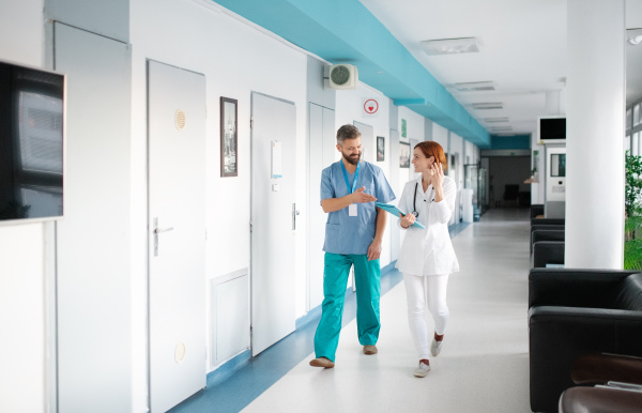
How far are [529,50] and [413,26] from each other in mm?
2143

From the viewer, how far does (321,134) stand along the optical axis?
5910 millimetres

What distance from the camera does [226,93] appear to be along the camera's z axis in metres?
4.07

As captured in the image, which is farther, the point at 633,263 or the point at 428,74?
the point at 428,74

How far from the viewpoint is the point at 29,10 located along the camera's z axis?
244 cm

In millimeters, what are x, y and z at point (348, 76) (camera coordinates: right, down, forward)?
(270, -1287, 5664)

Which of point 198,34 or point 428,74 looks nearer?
point 198,34

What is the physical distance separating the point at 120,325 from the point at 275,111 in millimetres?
2370

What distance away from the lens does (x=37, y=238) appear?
8.21 feet

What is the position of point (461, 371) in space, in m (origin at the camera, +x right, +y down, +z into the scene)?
(0.97, 1.14, 3.93)

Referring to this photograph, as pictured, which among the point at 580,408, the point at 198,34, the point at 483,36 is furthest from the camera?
the point at 483,36

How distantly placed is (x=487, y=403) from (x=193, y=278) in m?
1.95

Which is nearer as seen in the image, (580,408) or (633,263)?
(580,408)

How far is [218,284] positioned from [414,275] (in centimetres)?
135

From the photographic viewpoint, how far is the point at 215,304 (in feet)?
12.9

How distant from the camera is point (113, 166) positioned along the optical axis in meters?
2.92

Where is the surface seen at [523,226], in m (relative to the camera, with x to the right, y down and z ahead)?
(5.73, 0.56, 16.16)

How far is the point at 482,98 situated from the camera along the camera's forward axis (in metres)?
12.0

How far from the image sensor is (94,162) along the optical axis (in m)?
2.79

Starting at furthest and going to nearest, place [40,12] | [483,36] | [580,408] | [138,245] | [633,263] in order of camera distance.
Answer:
1. [483,36]
2. [633,263]
3. [138,245]
4. [40,12]
5. [580,408]

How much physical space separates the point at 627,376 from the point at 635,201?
5.10 metres

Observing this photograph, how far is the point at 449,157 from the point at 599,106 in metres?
10.8

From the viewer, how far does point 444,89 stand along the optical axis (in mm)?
10531
